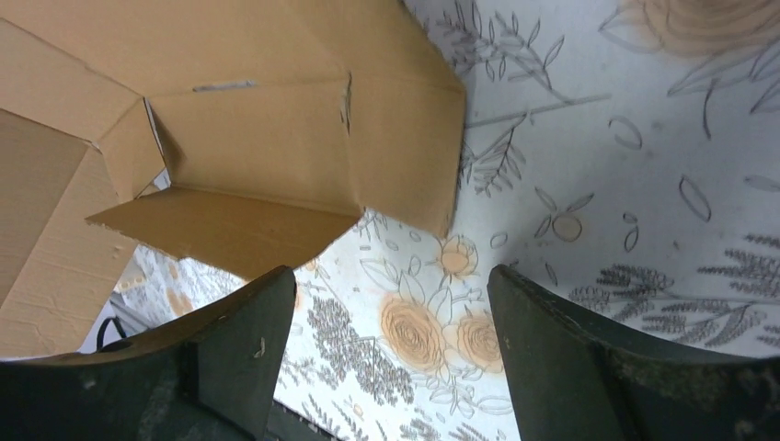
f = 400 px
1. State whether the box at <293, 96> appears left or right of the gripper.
left
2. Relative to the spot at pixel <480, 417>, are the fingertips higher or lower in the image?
higher
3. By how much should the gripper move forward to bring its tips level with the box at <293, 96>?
0.086 meters
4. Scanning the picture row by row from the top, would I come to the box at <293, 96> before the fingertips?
yes
